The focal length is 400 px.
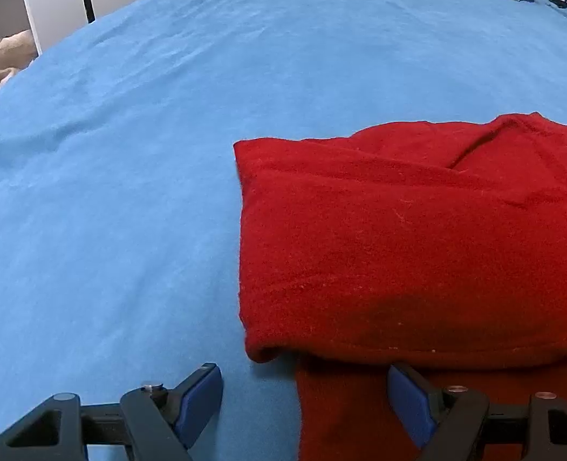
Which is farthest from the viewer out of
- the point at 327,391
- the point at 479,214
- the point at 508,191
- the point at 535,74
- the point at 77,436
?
the point at 535,74

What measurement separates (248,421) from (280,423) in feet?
0.039

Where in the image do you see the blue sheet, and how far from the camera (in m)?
(93, 176), 0.251 m

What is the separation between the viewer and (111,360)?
0.153m

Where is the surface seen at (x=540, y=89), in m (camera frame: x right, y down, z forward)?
(0.274, -0.163, 0.352)

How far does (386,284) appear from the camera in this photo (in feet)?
0.482

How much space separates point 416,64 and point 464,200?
0.262 metres

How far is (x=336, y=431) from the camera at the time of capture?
0.400ft

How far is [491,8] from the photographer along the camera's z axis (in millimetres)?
664

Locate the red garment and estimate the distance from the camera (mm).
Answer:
(471, 251), 153 mm

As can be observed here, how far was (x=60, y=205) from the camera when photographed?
0.231 meters

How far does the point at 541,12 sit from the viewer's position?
732mm

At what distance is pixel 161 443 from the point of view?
0.070m

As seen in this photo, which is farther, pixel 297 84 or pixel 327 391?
pixel 297 84

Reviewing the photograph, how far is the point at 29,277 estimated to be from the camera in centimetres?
18.9

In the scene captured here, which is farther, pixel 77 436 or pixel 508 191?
pixel 508 191

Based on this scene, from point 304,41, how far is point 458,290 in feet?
1.223

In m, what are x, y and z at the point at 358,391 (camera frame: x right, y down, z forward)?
(0.026, 0.057, 0.132)

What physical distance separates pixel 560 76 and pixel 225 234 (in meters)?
0.470
